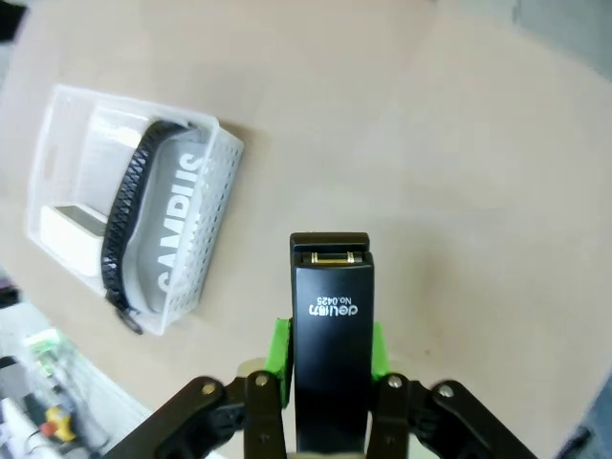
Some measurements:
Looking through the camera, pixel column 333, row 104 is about 308 mm away.
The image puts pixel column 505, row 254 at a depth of 268 mm.
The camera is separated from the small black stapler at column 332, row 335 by 110 mm.
